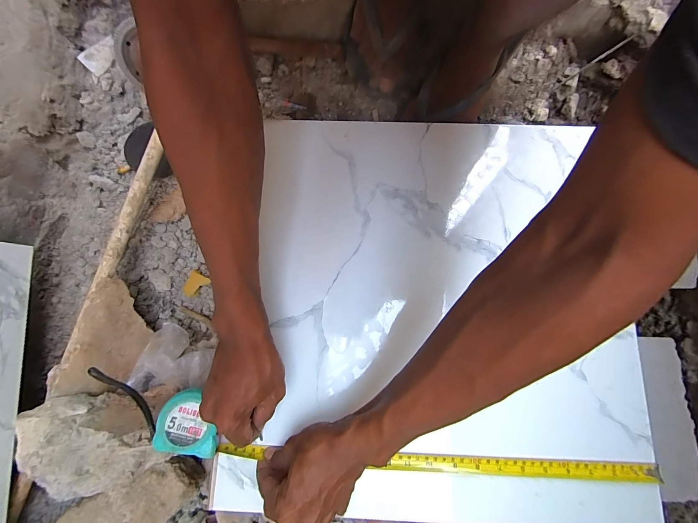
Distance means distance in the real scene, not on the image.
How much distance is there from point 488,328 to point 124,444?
1.280 feet

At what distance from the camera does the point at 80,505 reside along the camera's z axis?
0.373m

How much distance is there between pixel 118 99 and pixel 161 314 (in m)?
0.360

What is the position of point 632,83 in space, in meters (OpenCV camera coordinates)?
(0.126, -0.080, 0.134)

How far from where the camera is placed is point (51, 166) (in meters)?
0.437

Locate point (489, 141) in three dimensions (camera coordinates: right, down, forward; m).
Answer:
(0.198, -0.169, 0.426)

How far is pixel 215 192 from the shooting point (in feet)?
0.795

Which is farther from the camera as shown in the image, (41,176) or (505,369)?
(41,176)

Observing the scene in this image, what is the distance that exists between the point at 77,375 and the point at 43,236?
8.20 inches

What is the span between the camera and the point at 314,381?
1.196 ft

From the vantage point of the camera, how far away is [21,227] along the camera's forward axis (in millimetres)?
403

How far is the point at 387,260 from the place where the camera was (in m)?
0.397

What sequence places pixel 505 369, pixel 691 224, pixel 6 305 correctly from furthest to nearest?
pixel 6 305 > pixel 505 369 > pixel 691 224

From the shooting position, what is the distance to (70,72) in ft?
1.499

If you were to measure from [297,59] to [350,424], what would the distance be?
1.925ft

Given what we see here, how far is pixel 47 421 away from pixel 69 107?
441 millimetres

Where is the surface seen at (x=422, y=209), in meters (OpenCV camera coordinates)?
(0.099, -0.071, 0.408)

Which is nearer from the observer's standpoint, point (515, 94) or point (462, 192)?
point (462, 192)

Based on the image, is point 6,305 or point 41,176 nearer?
point 6,305

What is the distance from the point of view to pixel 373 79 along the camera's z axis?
48.0cm

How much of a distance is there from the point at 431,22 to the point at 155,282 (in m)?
0.617

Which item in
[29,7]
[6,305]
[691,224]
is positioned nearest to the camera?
[691,224]

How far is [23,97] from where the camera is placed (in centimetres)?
39.9
